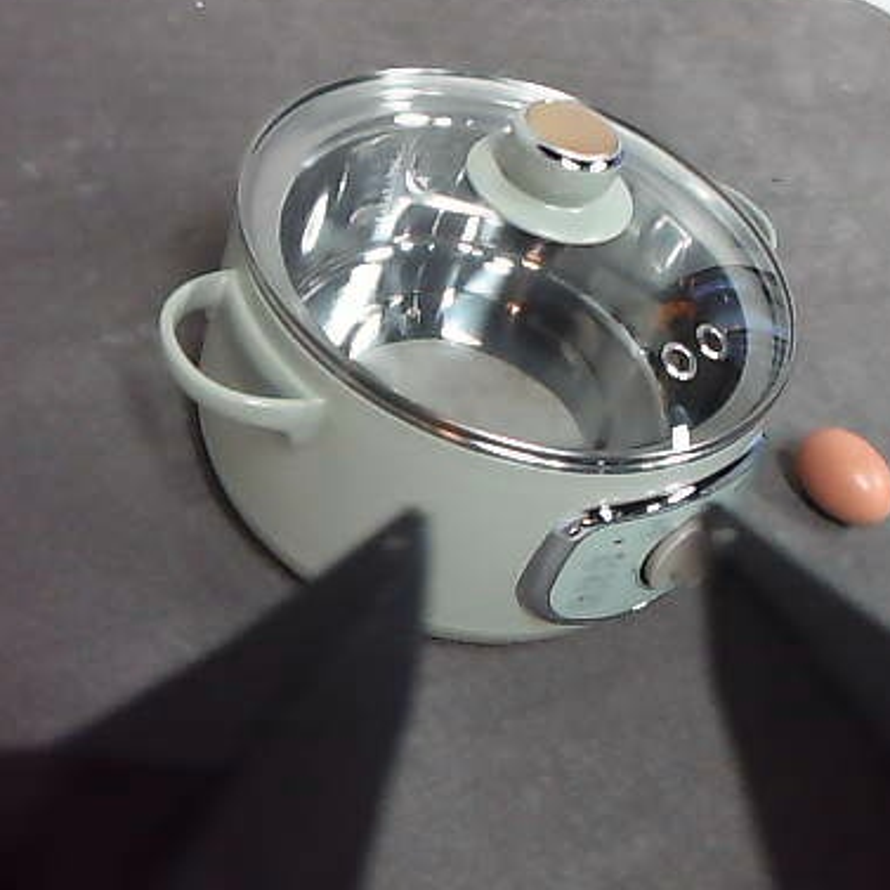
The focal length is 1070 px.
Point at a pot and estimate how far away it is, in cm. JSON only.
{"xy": [426, 489], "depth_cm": 37.0}
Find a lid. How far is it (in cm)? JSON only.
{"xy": [508, 263], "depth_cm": 54.1}
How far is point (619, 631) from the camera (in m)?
0.49
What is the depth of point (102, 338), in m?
0.51
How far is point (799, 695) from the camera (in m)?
0.09
